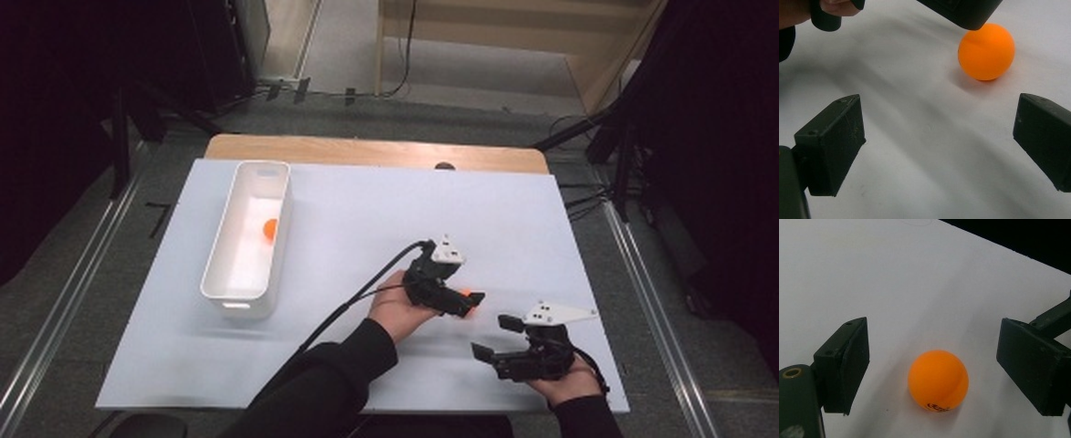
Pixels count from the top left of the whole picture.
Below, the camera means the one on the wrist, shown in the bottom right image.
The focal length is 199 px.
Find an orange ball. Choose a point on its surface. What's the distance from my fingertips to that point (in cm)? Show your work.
Where the fingertips would meet: at (931, 331), depth ≈ 11.2 cm
Orange ball: at (938, 380), depth ≈ 11.6 cm
Ahead = object depth - fingertip depth = 11.6 - 11.2 = 0.4 cm
Right of the fingertips ≈ 0.5 cm
Down from the fingertips ≈ 2.9 cm
Straight-line distance = √(ahead² + right² + down²) = √(0.4² + 0.5² + 2.9²) = 3.0 cm
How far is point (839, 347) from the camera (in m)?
0.070
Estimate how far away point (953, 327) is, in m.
0.188
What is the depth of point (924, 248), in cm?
25.2
